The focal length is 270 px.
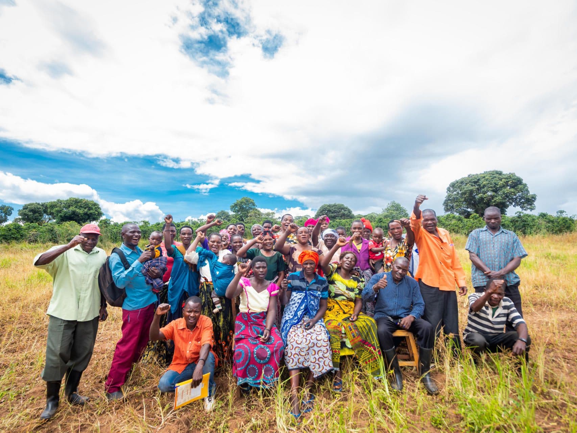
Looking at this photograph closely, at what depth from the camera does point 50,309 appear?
3212 mm

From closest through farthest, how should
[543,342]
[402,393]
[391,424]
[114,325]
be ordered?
[391,424] → [402,393] → [543,342] → [114,325]

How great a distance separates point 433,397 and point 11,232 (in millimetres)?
24789

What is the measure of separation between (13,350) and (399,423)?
641 centimetres

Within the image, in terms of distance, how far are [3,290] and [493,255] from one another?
1107 cm

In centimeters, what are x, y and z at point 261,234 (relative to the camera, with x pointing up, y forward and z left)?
(-30, 439, 43)

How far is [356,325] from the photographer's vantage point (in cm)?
374

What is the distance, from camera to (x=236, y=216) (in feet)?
117

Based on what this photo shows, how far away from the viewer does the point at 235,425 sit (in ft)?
9.75

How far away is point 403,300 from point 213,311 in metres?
2.77

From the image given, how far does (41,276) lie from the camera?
8.77 metres

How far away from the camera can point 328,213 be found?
127ft

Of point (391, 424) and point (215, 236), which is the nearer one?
point (391, 424)

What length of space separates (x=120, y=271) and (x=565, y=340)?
21.0ft

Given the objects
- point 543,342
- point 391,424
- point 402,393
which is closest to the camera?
point 391,424

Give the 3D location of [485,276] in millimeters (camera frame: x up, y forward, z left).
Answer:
(-892, 4043, -2905)

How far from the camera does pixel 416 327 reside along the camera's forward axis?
3703 mm

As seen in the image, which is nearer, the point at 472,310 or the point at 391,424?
the point at 391,424

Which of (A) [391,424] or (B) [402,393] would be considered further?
(B) [402,393]

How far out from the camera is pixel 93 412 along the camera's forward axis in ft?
10.7

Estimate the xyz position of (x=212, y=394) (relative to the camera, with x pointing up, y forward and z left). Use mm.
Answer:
(-2180, 3319, 924)

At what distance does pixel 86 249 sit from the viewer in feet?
11.3

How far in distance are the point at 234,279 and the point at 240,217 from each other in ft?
109
